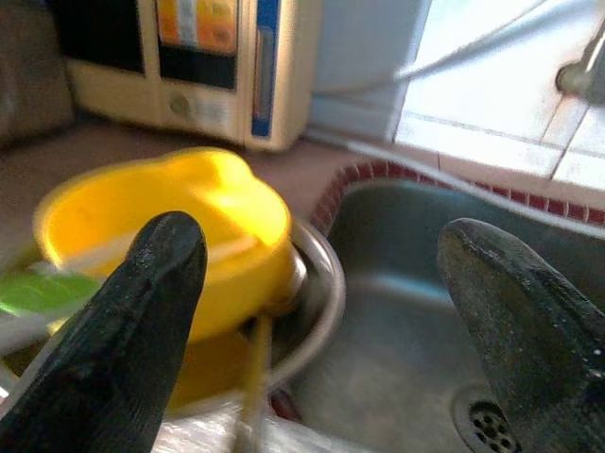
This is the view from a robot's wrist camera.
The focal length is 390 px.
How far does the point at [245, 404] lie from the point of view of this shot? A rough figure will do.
13 cm.
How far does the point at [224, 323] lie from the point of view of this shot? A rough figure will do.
16 cm.
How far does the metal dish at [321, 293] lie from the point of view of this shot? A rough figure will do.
19 cm.
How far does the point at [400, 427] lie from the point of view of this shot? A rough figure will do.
34 cm.
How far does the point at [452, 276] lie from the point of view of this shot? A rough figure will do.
10 cm.
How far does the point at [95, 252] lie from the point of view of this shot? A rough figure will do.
15 cm.
